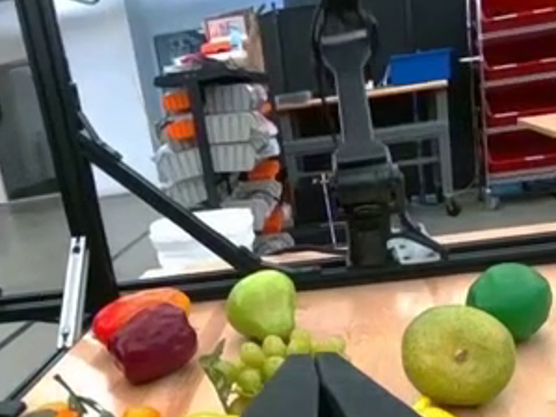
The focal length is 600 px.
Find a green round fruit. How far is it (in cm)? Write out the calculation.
Position in the image: (512, 289)
Edges: (484, 274), (545, 319)
Size in pixels = sqrt((545 - 484)**2 + (319 - 274)**2) = 76 px
Physical size ~ 6.3 cm
Distance from the camera = focal length * physical size / size in pixels = 600 * 6.3 / 76 = 49.7 cm
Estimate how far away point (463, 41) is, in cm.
422.1
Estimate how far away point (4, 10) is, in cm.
498.9
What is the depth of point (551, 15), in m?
3.94
